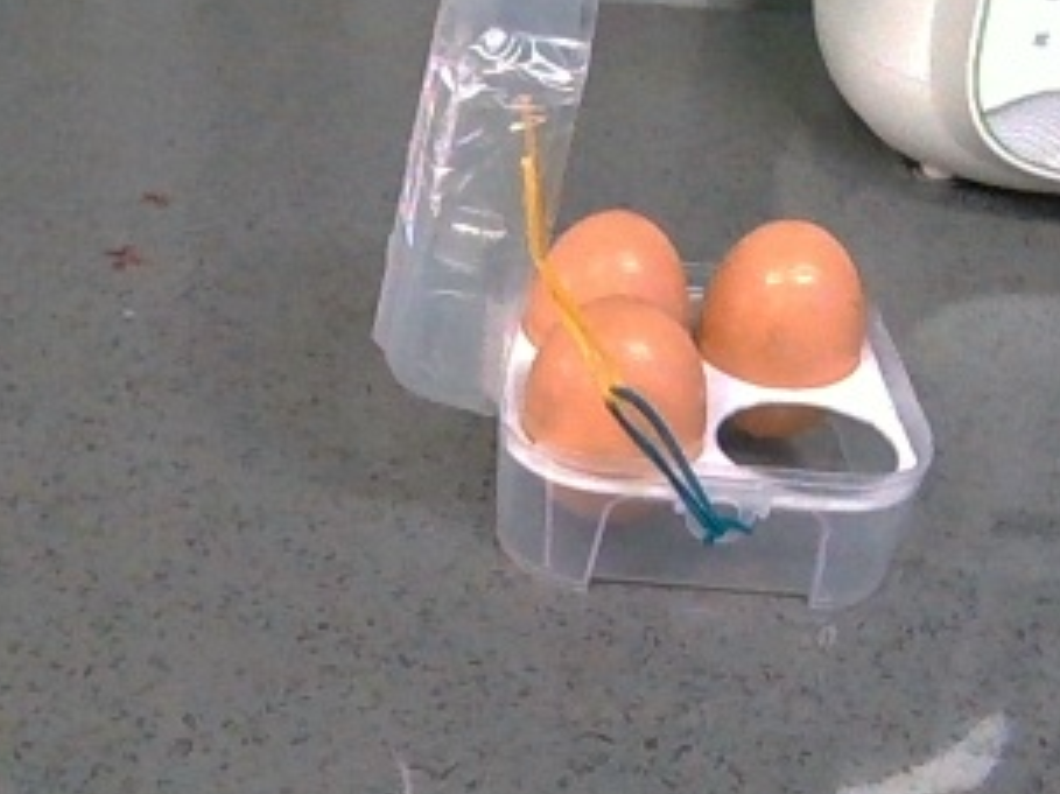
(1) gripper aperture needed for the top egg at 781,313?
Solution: 3.8 cm.
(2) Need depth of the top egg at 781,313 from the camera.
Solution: 33.7 cm.
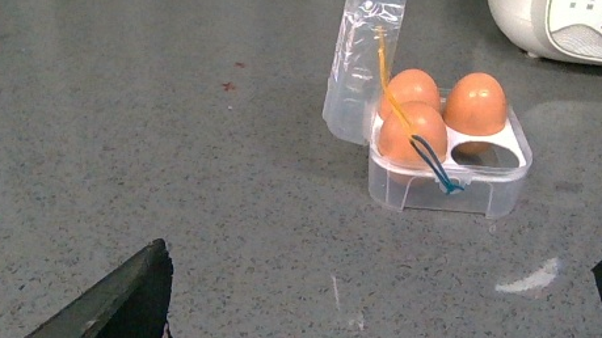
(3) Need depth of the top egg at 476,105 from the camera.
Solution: 33.7 cm.
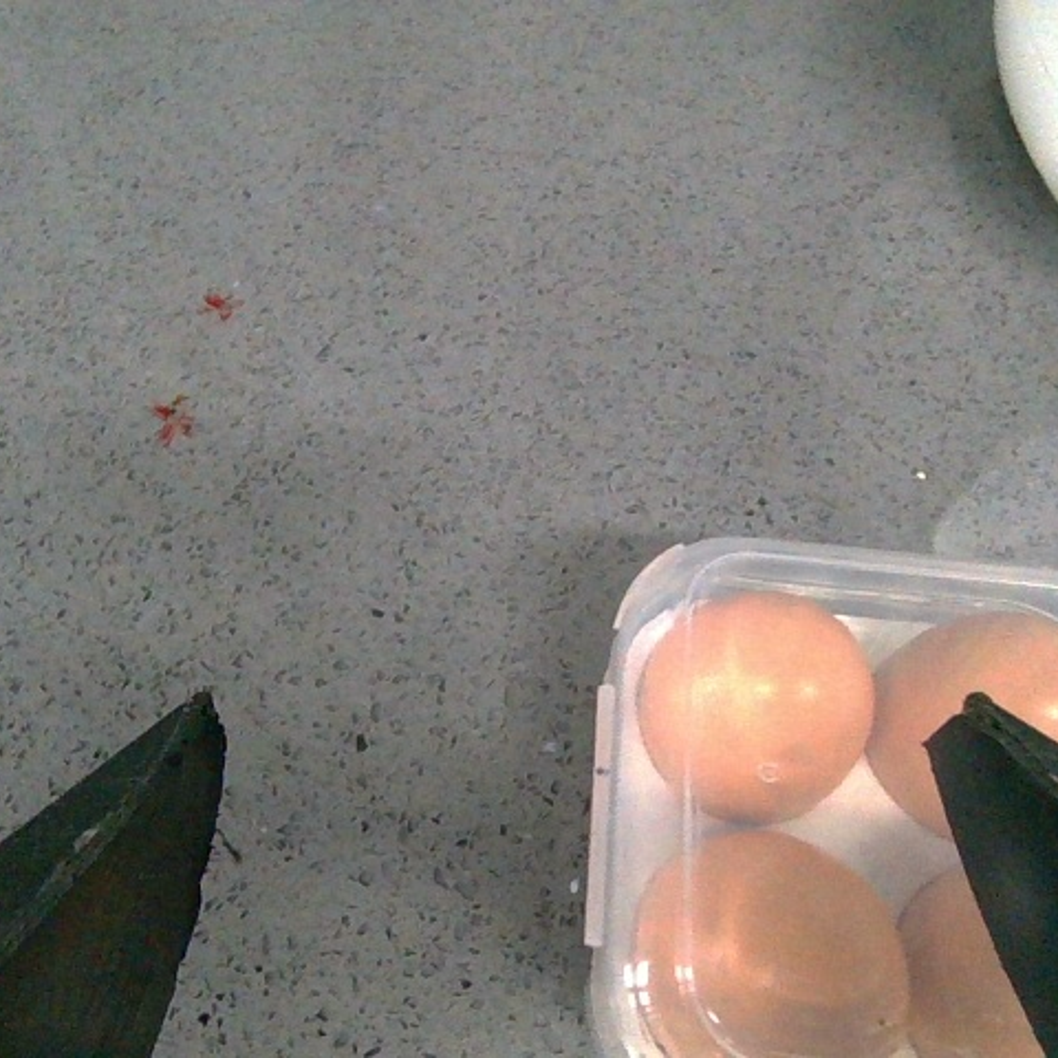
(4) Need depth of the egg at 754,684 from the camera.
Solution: 14.5 cm.
